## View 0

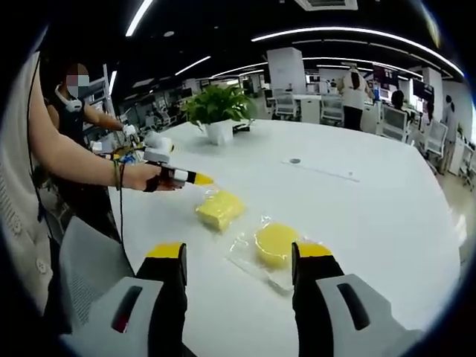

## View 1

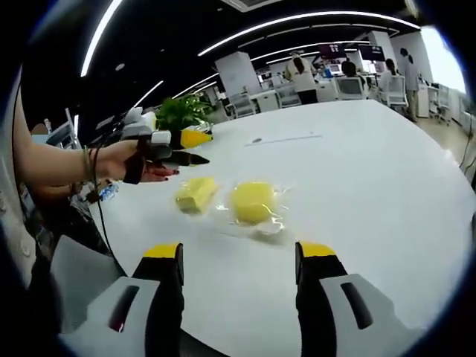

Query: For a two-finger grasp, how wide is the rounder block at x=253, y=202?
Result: 3.1 inches.
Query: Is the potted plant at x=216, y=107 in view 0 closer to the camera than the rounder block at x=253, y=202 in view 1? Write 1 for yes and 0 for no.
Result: 0
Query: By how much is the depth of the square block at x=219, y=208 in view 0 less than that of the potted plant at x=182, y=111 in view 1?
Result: 15.5 inches.
